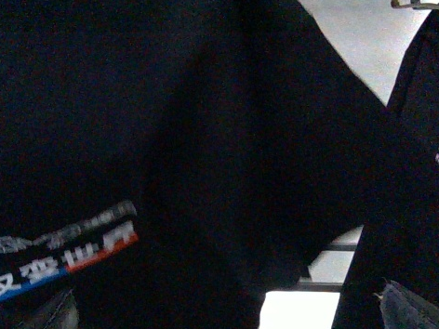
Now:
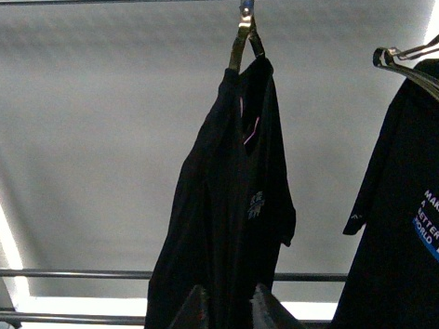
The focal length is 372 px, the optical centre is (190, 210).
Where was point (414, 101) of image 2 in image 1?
[431, 42]
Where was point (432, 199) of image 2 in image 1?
out of view
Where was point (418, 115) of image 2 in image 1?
[436, 56]
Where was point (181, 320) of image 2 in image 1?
on the gripper
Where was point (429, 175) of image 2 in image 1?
out of view
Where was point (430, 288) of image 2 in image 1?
out of view
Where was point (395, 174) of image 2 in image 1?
[412, 121]
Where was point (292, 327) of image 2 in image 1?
on the gripper
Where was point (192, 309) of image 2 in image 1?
on the gripper
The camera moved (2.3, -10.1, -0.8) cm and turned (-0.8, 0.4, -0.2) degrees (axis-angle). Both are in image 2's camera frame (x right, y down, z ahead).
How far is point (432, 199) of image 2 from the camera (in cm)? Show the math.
Match in image 1: out of view, so can't triangulate
Depth by eye ≈ 60.0 cm
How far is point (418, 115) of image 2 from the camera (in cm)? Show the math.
Match in image 1: (436, 56)
Lens distortion: small
Corrected for the turn = (436, 56) rotated by (0.8, -0.4, 0.2) degrees = (434, 51)
Disparity in y = 51 − 115 = -64 px
Pixels from centre = 51 − 210 = -159 px
Depth = (focal length × move down − pixels from centre × move ahead) ÷ disparity = (372 × (-10.1) − (-159) × (-0.8)) ÷ (-64) = (-3757.2 − 127.2) ÷ (-64) = -3884.4 ÷ (-64) = 60.7 cm
